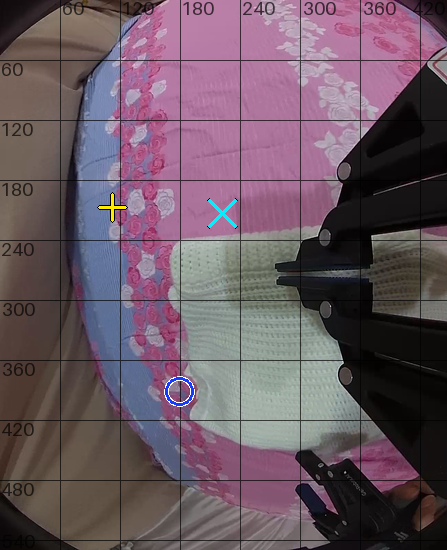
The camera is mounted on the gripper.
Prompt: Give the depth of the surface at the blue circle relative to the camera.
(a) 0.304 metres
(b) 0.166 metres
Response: (a)

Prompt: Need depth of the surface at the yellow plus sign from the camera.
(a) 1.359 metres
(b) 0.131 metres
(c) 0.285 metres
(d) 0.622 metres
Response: (c)

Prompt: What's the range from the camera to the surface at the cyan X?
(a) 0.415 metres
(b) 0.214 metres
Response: (b)

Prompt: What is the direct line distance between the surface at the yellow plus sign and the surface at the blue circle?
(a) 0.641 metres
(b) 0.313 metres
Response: (b)

